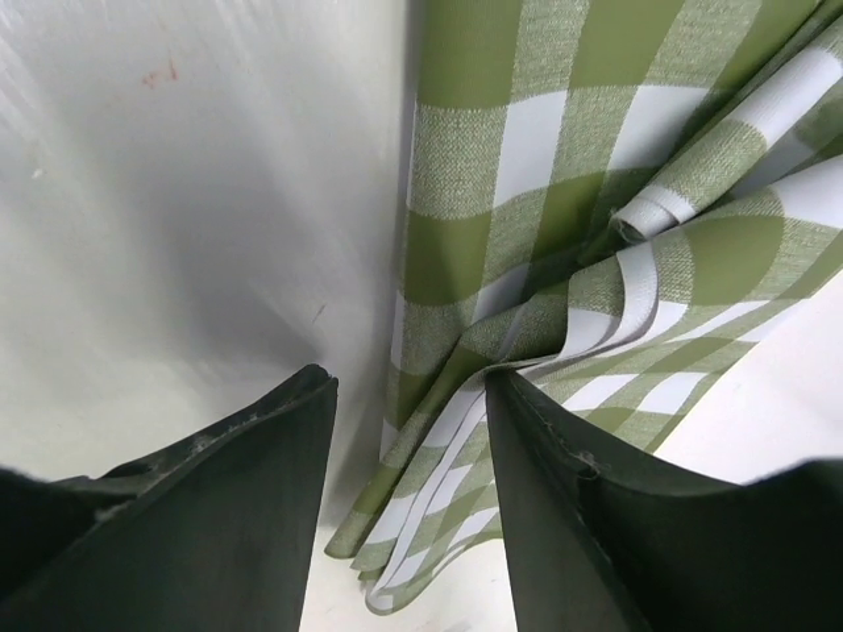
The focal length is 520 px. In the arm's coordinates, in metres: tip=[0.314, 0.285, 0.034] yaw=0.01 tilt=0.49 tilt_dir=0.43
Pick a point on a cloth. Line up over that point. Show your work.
Cloth: pixel (625, 210)
Spot straight below the gripper: (411, 381)
Error right in the picture ~ 0.059 m
Error up in the picture ~ 0.045 m
Picture right, in the arm's axes = (cos(yaw), sin(yaw)) = (cos(0.01), sin(0.01)) = (1.000, 0.010)
Picture up, in the arm's axes = (-sin(yaw), cos(yaw)) = (-0.010, 1.000)
Move = error right * picture right + error up * picture up = 0.059 * (1.000, 0.010) + 0.045 * (-0.010, 1.000) = (0.059, 0.046) m
Goal = tip + move = (0.314, 0.285) + (0.059, 0.046) = (0.373, 0.331) m
Distance to move = sqrt(0.059**2 + 0.046**2) = 0.075 m
Lined up before moving (within 0.02 m)? 0.075 >= 0.02, so no
